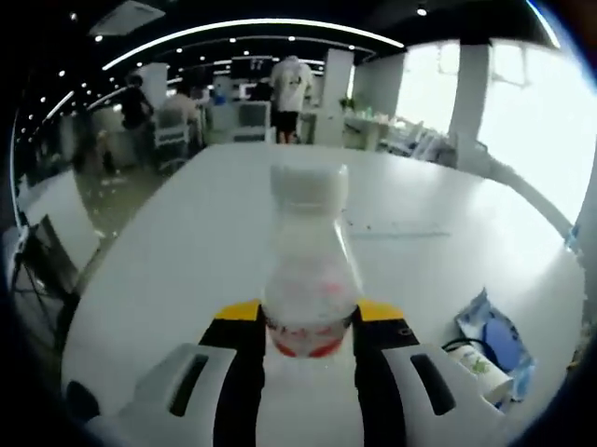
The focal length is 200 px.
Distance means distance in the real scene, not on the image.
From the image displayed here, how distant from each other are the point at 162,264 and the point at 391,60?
5409 millimetres

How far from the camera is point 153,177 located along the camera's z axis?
223.6cm

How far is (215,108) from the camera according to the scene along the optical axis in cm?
252.5

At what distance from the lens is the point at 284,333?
9.1 centimetres

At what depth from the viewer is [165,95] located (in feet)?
7.217

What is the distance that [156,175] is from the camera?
7.501ft

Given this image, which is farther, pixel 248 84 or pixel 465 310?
pixel 248 84

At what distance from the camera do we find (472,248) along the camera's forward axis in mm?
331

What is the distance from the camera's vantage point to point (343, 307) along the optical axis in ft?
0.289

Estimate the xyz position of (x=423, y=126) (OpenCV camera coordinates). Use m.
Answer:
(1.576, -1.245, 2.106)

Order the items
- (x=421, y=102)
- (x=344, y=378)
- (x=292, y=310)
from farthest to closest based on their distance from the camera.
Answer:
(x=421, y=102) > (x=344, y=378) > (x=292, y=310)

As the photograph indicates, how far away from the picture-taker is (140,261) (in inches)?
9.11

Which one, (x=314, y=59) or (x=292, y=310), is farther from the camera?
(x=314, y=59)

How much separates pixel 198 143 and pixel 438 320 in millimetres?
3193

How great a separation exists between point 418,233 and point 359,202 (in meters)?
0.150

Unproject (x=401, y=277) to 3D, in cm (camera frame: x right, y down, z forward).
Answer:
(14.3, 8.9, 26.4)

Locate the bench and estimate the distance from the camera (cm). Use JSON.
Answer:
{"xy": [187, 251], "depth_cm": 26.8}

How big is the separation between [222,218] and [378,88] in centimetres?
539.3
